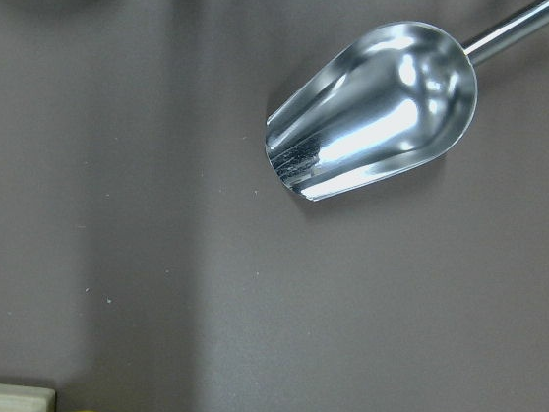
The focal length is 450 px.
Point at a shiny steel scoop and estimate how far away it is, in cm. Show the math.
Position in the image: (391, 104)
Edges: (394, 23), (442, 152)
Span in pixels = √((442 - 394)² + (152 - 23)²) = 138 px
Real span ≈ 9.7 cm
Distance = focal length · real span / span in pixels = 450 · 9.7 / 138 = 31.6 cm
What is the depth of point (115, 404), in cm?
36.2
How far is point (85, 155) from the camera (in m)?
0.356
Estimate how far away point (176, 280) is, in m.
0.358
